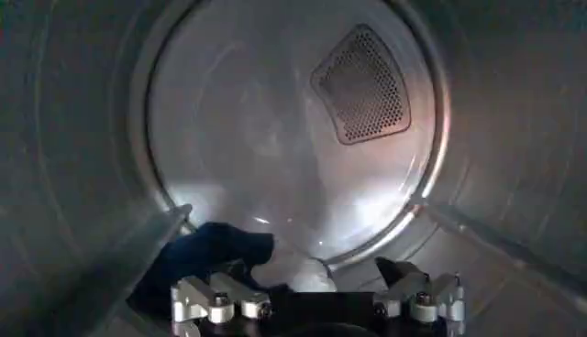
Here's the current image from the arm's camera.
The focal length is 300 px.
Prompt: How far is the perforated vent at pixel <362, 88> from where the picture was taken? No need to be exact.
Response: Approx. 2 inches

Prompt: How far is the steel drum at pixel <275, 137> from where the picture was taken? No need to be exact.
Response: Approx. 2 inches

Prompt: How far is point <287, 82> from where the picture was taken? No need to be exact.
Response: Approx. 2 inches

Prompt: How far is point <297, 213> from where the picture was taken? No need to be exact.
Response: Approx. 2 inches

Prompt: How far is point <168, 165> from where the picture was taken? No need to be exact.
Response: Approx. 2 inches

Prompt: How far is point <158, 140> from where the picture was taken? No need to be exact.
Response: Approx. 2 inches

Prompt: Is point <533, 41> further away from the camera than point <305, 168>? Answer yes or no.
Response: No

